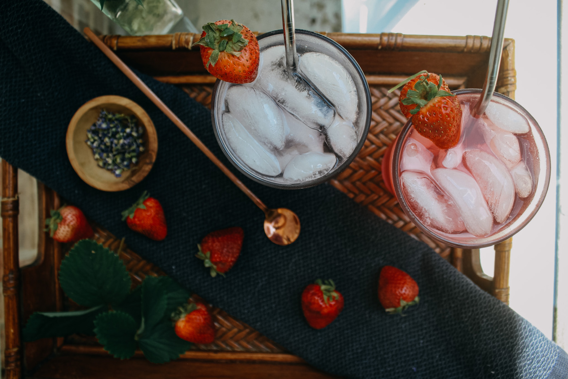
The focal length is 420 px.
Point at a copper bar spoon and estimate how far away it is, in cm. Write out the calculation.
Location: (273, 219)
Edges: (84, 28), (294, 239)
Apparent size = √((294 − 84)² + (239 − 28)²) = 298 px
Real size ≈ 20.8 cm
Depth = focal length × real size / apparent size = 420 × 20.8 / 298 = 29.3 cm
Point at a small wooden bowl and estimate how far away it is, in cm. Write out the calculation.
Location: (86, 153)
Edges: (95, 98), (121, 190)
Apparent size = √((121 − 95)² + (190 − 98)²) = 96 px
Real size ≈ 6.6 cm
Depth = focal length × real size / apparent size = 420 × 6.6 / 96 = 28.9 cm
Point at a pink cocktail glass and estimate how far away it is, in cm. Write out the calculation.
Location: (472, 174)
Edges: (399, 203), (547, 147)
Apparent size = √((547 − 399)² + (203 − 147)²) = 158 px
Real size ≈ 9.0 cm
Depth = focal length × real size / apparent size = 420 × 9.0 / 158 = 23.9 cm
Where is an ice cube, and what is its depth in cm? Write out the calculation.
Location: (293, 93)
Edges: (262, 63), (329, 125)
Apparent size = √((329 − 262)² + (125 − 63)²) = 91 px
Real size ≈ 5.2 cm
Depth = focal length × real size / apparent size = 420 × 5.2 / 91 = 24.0 cm
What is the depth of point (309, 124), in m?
0.245
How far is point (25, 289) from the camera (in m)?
0.299
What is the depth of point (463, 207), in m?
0.241
